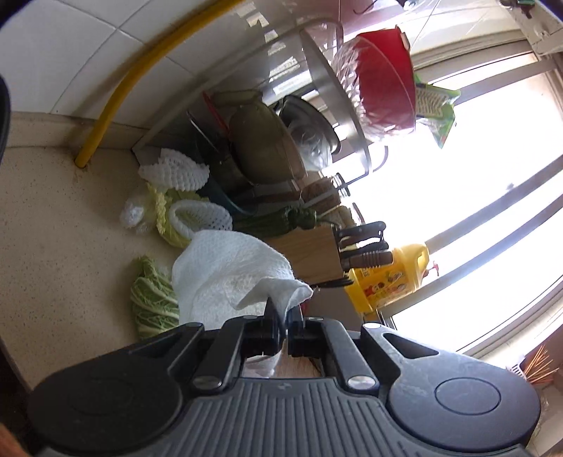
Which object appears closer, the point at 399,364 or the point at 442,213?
the point at 399,364

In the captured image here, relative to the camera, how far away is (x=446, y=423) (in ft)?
0.131

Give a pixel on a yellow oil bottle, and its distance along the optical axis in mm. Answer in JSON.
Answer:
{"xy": [391, 278], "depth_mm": 576}

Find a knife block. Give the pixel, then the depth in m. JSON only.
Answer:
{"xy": [310, 246], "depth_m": 0.506}

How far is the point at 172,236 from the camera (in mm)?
343

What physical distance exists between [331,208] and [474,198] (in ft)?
1.660

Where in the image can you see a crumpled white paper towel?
(229,274)

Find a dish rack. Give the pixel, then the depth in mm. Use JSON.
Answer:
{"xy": [267, 141], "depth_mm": 411}

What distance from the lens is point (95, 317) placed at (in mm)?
205

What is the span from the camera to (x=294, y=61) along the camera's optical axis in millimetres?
343

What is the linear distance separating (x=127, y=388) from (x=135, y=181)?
1.253 feet

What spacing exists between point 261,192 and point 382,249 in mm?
259

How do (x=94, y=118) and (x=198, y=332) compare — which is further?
(x=94, y=118)

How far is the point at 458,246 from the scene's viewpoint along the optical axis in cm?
66.0

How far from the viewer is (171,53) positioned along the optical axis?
219mm

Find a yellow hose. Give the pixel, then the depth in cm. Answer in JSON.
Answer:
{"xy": [116, 95], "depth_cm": 21.1}

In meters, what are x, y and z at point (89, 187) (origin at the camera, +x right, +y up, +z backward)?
(-0.246, 0.067, -0.261)

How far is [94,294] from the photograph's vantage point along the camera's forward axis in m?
0.217

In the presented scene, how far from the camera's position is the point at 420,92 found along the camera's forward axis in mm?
298

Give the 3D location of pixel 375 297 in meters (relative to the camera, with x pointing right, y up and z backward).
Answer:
(0.219, -0.135, -0.602)

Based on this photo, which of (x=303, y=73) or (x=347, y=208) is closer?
(x=303, y=73)

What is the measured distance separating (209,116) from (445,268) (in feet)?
2.356

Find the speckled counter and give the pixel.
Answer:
(53, 229)
